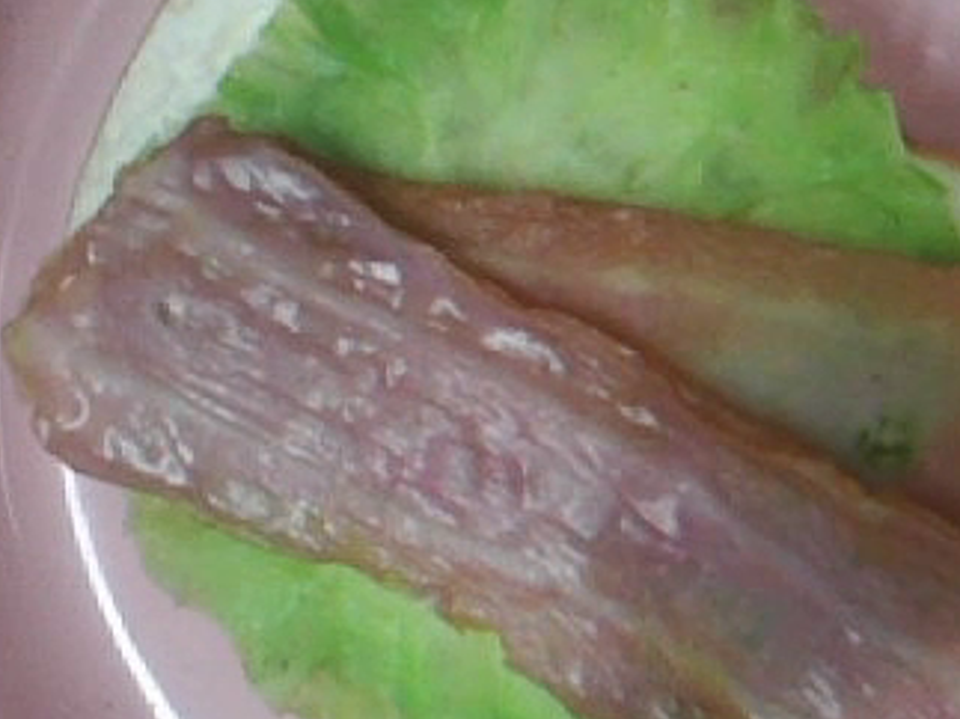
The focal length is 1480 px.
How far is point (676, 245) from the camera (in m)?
0.174
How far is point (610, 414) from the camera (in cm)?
18.0
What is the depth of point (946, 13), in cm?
18.4
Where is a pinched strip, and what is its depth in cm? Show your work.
Position in the image: (233, 346)
Edges: (472, 624), (629, 348)
Span in pixels = sqrt((629 - 472)^2 + (624 - 348)^2) = 318 px
True span: about 4.1 cm
Distance from the camera = focal length * true span / span in pixels = 1480 * 4.1 / 318 = 19.1 cm
